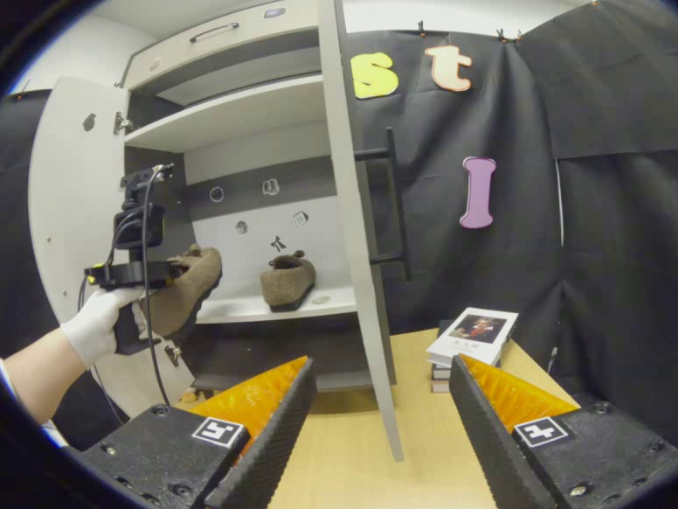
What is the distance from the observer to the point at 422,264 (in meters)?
0.970

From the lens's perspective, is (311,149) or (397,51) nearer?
(311,149)

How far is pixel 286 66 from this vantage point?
0.571 meters

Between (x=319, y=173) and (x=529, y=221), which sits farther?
(x=529, y=221)

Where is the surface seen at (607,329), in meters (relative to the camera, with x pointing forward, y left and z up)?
(0.644, -0.986, -0.332)

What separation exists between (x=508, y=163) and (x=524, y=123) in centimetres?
21.9

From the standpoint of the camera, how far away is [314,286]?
2.037ft

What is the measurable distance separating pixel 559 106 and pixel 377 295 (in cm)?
104.8

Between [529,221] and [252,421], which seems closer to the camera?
[252,421]

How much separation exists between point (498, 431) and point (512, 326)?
2.372 ft

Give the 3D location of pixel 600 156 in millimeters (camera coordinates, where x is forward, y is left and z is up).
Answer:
(565, -851, 378)

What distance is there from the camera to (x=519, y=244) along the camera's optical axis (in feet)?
2.975

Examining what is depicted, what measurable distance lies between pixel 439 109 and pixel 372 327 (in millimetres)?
997

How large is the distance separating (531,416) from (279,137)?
80.8cm

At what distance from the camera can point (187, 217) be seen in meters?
0.721

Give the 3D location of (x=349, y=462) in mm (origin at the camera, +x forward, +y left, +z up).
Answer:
(408, 2, -464)

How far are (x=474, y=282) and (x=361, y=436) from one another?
2.478ft

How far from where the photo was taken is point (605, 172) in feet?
1.855

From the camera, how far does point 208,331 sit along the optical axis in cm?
72.2

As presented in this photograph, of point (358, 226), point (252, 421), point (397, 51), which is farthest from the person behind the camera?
point (397, 51)

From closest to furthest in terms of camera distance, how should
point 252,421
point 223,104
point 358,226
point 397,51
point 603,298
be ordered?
point 252,421
point 358,226
point 223,104
point 603,298
point 397,51

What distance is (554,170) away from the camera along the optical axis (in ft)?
2.659

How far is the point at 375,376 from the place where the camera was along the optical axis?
0.233 m
